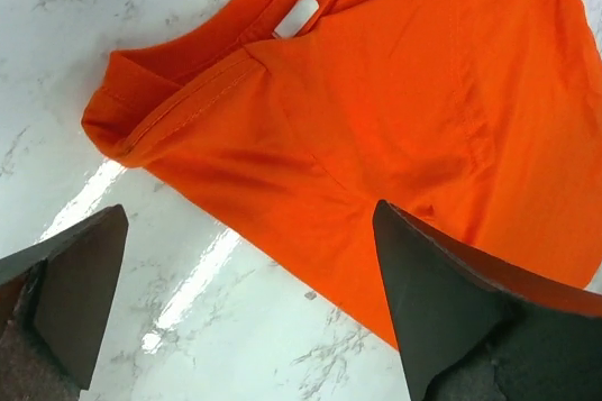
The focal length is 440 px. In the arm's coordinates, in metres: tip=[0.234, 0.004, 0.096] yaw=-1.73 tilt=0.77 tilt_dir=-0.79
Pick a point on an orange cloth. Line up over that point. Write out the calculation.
Orange cloth: pixel (439, 91)
Where the gripper would land: (166, 158)
Offset right in the image ≈ 0.194 m
Offset up in the image ≈ 0.021 m
Image right, in the arm's axes = (cos(yaw), sin(yaw)) = (cos(-1.73), sin(-1.73)) = (-0.159, -0.987)
Image up, in the arm's axes = (-sin(yaw), cos(yaw)) = (0.987, -0.159)
Move = offset right × image right + offset up × image up = 0.194 × (-0.159, -0.987) + 0.021 × (0.987, -0.159) = (-0.010, -0.195) m
Goal = tip + move = (0.234, 0.004) + (-0.010, -0.195) = (0.224, -0.191) m
Distance to move = √((-0.010)² + (-0.195)²) = 0.195 m
Lined up to begin with (within 0.02 m)? 0.195 ≥ 0.02, so no
